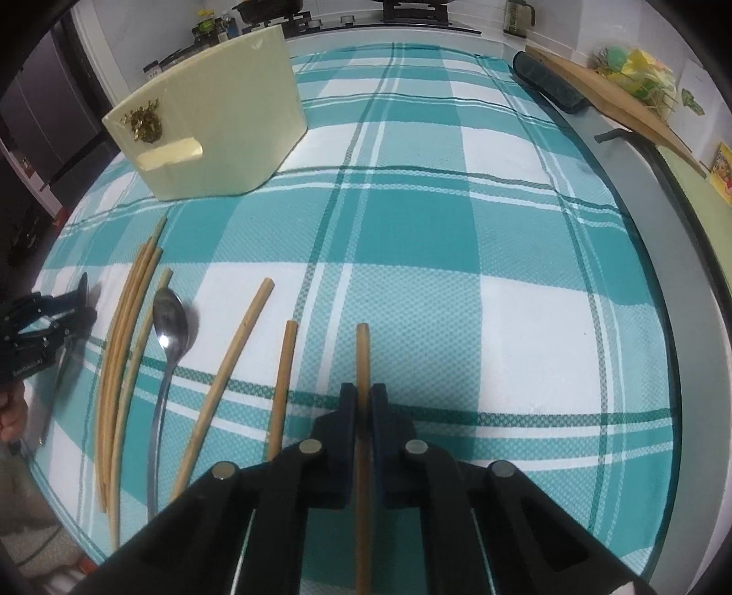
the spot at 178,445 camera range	5 in.
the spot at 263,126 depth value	7 in.
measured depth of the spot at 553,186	7 in.
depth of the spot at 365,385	5 in.
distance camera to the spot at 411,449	3 in.
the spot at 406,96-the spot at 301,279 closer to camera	The spot at 301,279.
